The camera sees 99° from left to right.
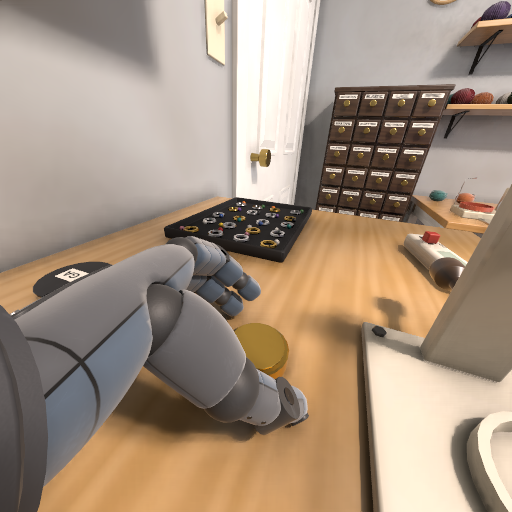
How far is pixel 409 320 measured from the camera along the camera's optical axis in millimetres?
187

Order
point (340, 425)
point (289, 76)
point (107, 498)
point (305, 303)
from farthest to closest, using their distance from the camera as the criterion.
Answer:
point (289, 76) → point (305, 303) → point (340, 425) → point (107, 498)

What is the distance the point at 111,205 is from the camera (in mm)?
317

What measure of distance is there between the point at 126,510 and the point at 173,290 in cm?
9.0

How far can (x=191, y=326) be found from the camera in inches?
2.66

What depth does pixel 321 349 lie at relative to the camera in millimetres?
155

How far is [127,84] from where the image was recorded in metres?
0.303

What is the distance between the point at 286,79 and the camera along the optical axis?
2.920ft

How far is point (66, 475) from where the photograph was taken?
92 millimetres

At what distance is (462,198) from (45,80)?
1585 millimetres

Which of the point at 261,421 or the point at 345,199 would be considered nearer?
the point at 261,421

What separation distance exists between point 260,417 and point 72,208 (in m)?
0.321

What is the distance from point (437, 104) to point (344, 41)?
2.053 ft

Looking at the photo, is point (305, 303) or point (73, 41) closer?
point (305, 303)

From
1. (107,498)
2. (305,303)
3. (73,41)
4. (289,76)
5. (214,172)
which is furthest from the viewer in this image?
(289,76)

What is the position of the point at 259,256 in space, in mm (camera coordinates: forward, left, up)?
(272, -4, -1)

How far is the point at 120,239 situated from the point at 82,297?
0.295 metres

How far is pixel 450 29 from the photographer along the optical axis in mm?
1046

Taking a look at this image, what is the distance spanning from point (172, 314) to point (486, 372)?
18.2 cm

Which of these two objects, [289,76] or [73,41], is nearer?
[73,41]

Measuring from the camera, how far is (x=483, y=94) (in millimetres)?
1037

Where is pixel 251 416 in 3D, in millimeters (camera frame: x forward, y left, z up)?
(82, 2, -61)

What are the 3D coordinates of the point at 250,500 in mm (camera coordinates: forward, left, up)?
(88, 2, -99)
